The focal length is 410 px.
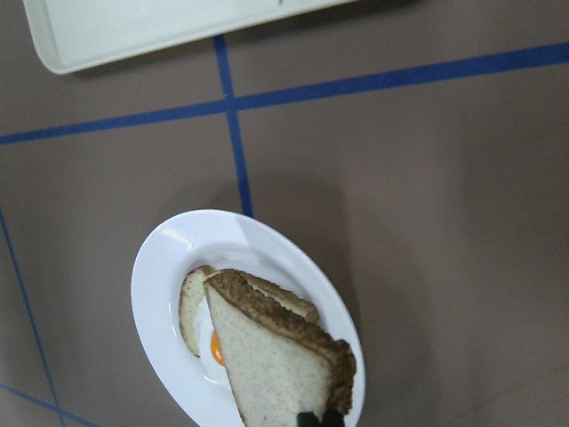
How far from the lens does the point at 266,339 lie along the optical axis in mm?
153

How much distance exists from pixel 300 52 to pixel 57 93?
0.28 meters

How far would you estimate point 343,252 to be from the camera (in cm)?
29.9

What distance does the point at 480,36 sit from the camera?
0.22m

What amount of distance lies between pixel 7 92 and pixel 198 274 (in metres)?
0.32

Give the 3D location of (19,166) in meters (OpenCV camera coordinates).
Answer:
(-0.312, -0.053, 0.481)

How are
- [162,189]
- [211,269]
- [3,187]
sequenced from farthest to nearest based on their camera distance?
[3,187]
[162,189]
[211,269]

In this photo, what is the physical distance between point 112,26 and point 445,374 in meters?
0.38

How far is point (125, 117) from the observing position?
0.37 meters

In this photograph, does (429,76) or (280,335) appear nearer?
(280,335)

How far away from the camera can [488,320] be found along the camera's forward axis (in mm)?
261

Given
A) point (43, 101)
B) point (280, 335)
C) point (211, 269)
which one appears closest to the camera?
point (280, 335)

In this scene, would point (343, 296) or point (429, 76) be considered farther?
point (343, 296)

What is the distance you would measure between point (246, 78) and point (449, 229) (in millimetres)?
177

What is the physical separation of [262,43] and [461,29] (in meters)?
0.13

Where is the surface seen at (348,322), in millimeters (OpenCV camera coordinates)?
(41, 73, 271)

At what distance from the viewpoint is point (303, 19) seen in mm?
270

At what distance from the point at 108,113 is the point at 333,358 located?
1.104 feet

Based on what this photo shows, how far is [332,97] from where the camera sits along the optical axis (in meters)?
0.27

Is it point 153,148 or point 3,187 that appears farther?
point 3,187

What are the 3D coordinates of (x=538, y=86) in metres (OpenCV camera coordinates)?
(0.134, -0.067, 0.217)

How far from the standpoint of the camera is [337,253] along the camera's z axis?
0.990 ft

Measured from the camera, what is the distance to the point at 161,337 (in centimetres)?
39.0
